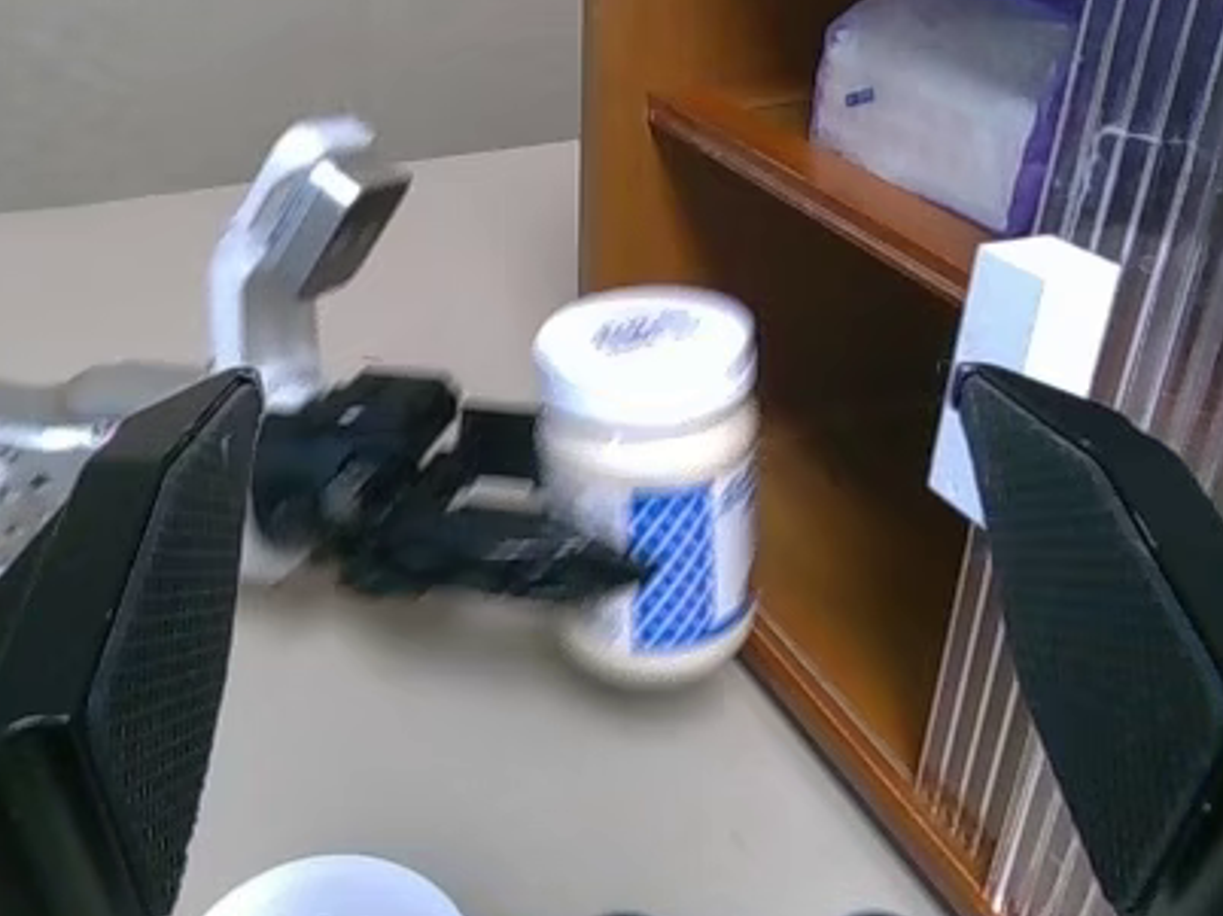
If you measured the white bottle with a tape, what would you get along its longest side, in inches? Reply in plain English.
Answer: Maybe 4.3 inches.
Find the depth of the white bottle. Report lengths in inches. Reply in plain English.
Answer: Close to 11.8 inches.
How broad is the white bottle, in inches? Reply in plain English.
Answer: It measures about 2.2 inches.
